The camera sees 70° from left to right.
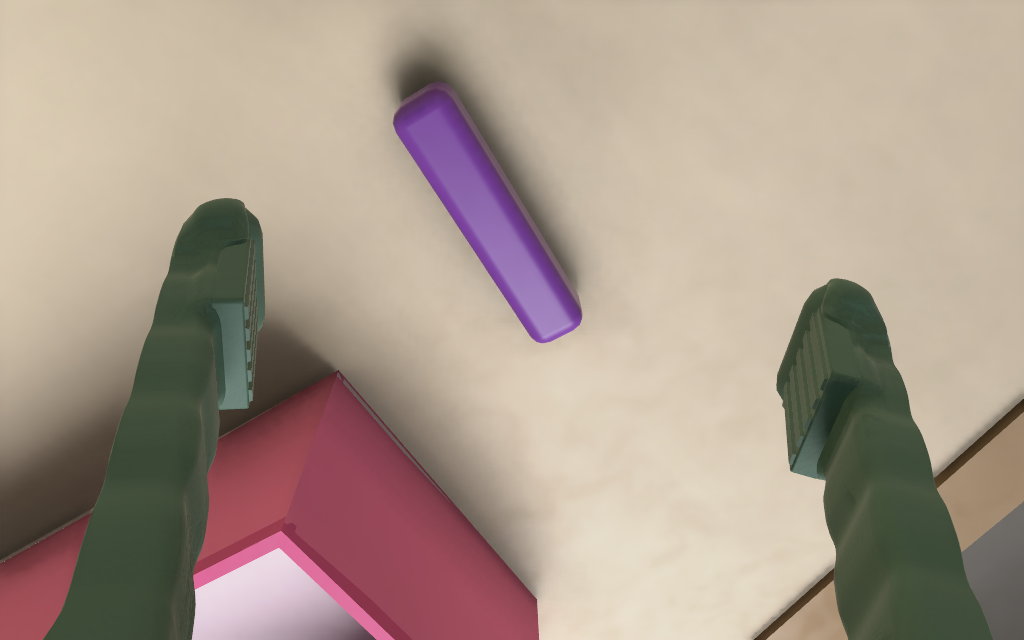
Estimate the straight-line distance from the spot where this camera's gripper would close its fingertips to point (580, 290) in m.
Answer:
0.111

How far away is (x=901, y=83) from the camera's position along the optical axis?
24.9 cm

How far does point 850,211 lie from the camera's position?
27.1cm

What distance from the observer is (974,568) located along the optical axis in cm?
146.5

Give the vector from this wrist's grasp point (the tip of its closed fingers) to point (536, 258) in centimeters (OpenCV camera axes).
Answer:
(0.4, -1.6, 7.8)

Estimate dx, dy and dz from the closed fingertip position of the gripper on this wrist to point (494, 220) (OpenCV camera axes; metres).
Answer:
(-0.011, -0.028, 0.071)

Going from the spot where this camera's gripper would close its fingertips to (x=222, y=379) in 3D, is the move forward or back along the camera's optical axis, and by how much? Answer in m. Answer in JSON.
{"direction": "back", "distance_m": 0.036}

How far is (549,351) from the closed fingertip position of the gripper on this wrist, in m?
0.123

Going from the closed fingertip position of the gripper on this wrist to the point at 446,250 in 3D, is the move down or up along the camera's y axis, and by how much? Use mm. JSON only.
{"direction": "up", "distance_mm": 21}

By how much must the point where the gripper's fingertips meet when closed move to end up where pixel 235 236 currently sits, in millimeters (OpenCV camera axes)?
(-62, -12, -24)

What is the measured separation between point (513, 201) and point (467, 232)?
1.9cm

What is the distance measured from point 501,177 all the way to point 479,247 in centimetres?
2.5

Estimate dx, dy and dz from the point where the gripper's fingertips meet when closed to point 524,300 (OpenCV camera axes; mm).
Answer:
(0, -2, 85)

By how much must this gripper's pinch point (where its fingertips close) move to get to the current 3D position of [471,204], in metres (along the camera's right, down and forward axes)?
(-0.018, -0.033, 0.068)

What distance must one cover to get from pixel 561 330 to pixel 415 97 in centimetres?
9.6

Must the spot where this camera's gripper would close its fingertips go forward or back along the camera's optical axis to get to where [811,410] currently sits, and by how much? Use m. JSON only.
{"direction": "back", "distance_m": 0.029}

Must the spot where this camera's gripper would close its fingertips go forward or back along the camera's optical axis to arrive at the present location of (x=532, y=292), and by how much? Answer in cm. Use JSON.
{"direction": "forward", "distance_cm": 8.4}

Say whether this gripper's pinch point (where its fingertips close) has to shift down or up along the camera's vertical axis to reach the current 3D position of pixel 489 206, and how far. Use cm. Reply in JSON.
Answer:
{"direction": "up", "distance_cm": 3.3}

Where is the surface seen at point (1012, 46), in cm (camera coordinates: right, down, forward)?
(16.6, -9.1, 24.4)

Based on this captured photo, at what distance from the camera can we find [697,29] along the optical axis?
24.0cm
